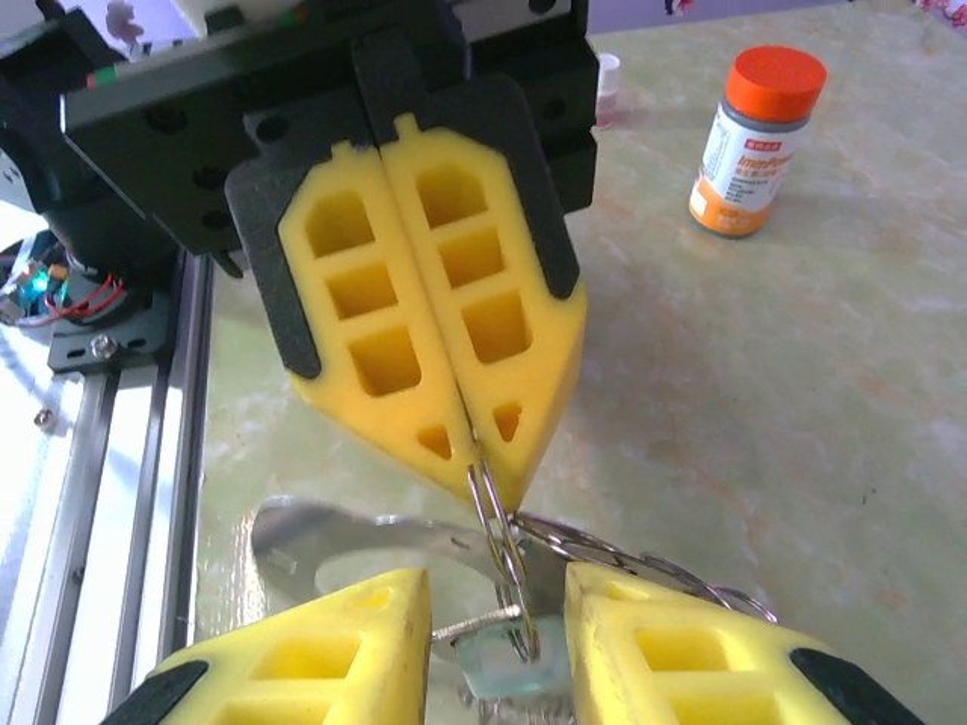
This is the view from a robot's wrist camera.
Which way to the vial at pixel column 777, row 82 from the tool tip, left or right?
right
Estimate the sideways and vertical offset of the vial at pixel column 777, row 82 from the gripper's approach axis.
right 6.3 in, up 3.1 in
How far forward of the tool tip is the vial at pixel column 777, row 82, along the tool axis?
approximately 11.5 in
